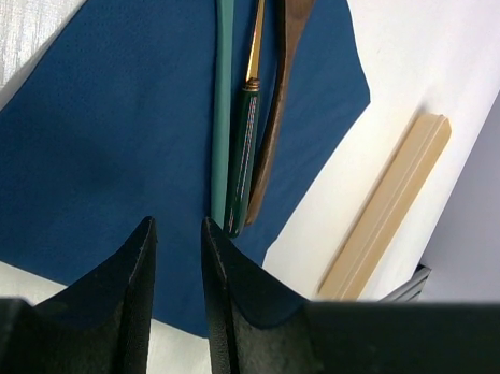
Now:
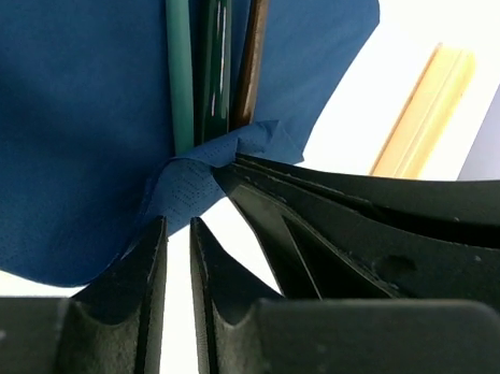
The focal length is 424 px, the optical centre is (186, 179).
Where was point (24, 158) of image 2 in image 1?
[106, 216]
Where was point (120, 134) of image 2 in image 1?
[171, 197]
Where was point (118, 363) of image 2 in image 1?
on the gripper
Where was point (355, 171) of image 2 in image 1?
[343, 219]
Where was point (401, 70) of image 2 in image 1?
[386, 136]
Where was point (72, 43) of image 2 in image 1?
[149, 136]
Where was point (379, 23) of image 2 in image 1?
[369, 103]
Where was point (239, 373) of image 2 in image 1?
on the gripper
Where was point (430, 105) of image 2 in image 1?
[410, 166]
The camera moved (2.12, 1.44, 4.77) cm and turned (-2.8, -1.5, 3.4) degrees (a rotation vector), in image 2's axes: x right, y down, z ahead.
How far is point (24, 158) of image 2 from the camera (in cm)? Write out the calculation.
Same point in image 1: (106, 216)
Lens distortion: small
Corrected for the turn = (106, 216) rotated by (2.8, 1.5, -3.4) degrees = (119, 199)
Parallax in x = 119 - 24 = 95 px
Pixels from centre = 119 - 186 = -67 px
Depth = (focal length · move right - pixels from centre · move ahead) / parallax = (424 · 2.12 - (-67) · 4.77) / 95 = (898.88 - (-319.59)) / 95 = 1218.47 / 95 = 12.8 cm
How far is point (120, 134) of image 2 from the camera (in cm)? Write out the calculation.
Same point in image 1: (171, 197)
Lens distortion: small
Corrected for the turn = (171, 197) rotated by (2.8, 1.5, -3.4) degrees = (183, 177)
Parallax in x = 183 - 120 = 63 px
Pixels from centre = 183 - 186 = -3 px
Depth = (focal length · move right - pixels from centre · move ahead) / parallax = (424 · 2.12 - (-3) · 4.77) / 63 = (898.88 - (-14.31)) / 63 = 913.19 / 63 = 14.5 cm
